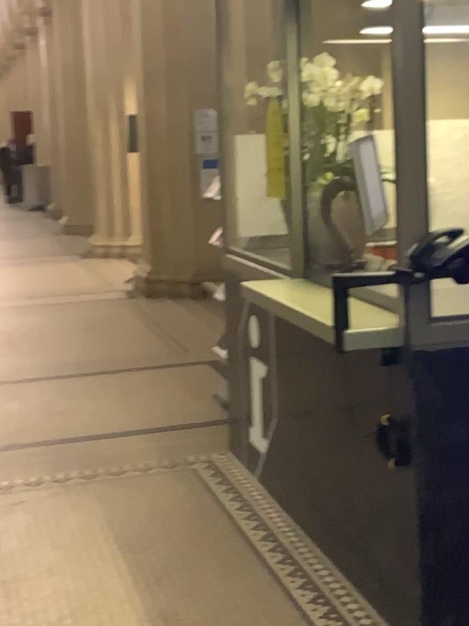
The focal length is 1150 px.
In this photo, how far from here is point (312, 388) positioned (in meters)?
4.33

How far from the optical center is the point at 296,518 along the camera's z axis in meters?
4.62

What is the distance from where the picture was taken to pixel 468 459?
11.3ft

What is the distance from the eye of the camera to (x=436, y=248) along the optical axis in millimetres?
3261

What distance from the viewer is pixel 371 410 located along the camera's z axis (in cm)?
376

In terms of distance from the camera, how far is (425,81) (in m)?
3.24

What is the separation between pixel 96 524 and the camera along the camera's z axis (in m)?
4.69

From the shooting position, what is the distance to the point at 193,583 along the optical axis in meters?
4.09
